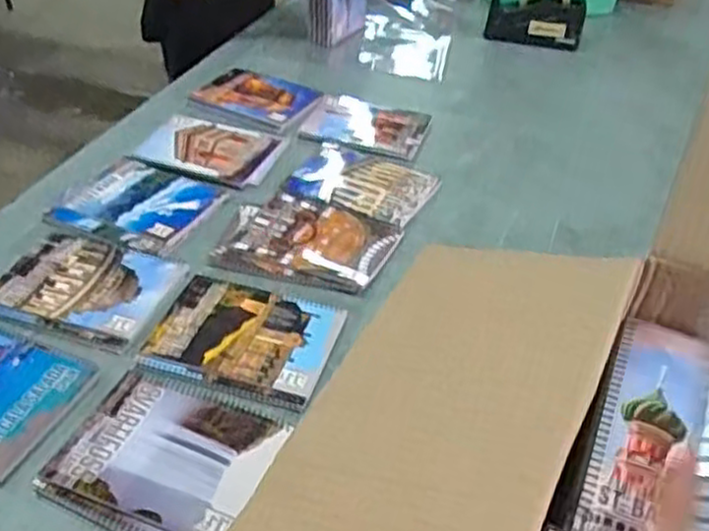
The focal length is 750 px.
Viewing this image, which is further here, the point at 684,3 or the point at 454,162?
the point at 684,3

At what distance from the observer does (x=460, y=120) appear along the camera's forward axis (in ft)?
4.746

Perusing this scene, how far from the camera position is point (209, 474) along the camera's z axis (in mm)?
719

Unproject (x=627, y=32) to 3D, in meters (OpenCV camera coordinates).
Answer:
(0.681, -0.580, 1.865)

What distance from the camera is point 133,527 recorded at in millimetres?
676

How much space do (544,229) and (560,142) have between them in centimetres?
32.7

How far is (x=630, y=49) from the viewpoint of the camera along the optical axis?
5.845 feet

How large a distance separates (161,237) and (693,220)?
0.718m

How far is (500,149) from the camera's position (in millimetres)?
1352

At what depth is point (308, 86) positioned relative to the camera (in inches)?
59.59

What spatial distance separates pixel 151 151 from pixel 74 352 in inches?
19.02

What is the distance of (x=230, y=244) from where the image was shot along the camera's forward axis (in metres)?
1.036

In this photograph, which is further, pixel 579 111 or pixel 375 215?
pixel 579 111

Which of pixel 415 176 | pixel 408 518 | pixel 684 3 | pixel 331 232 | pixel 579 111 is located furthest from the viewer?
pixel 684 3

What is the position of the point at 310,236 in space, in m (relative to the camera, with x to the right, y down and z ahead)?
(-0.062, -0.041, 1.058)

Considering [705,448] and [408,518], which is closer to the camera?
[705,448]

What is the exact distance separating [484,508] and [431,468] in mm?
44

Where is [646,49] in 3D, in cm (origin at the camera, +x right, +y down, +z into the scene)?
(69.3, -51.3, 177.5)

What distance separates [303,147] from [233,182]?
163mm

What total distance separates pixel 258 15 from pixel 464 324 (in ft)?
5.260

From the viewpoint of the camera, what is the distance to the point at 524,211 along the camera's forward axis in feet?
3.822

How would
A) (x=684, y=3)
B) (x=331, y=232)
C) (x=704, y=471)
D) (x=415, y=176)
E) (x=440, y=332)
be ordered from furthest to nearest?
(x=684, y=3), (x=415, y=176), (x=331, y=232), (x=440, y=332), (x=704, y=471)

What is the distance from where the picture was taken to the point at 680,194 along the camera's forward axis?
541 millimetres
